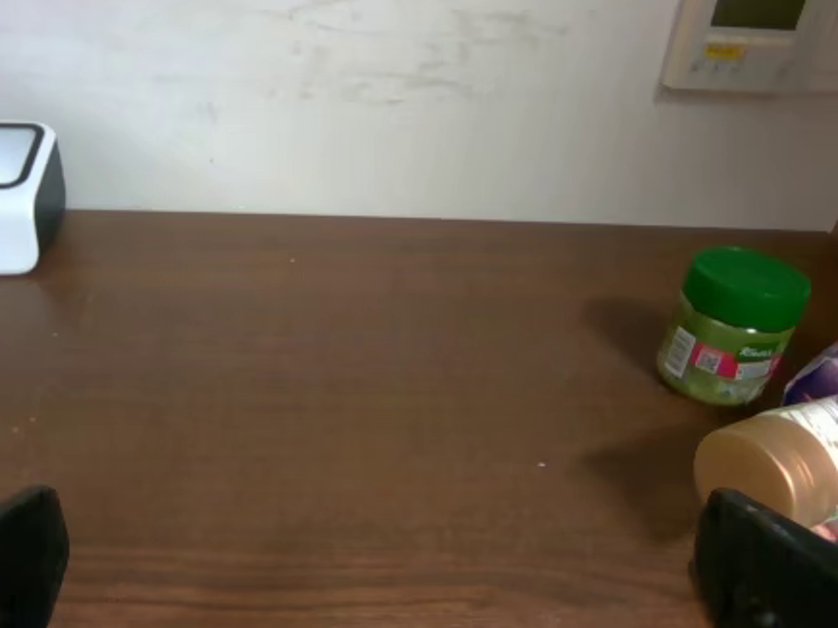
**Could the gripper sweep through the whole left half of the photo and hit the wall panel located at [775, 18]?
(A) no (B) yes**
A

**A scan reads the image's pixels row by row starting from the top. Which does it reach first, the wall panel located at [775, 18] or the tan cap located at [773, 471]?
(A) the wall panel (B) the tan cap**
A

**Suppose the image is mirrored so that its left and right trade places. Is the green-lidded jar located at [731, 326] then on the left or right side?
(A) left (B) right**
A

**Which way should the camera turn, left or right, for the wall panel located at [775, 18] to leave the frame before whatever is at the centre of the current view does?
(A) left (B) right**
A

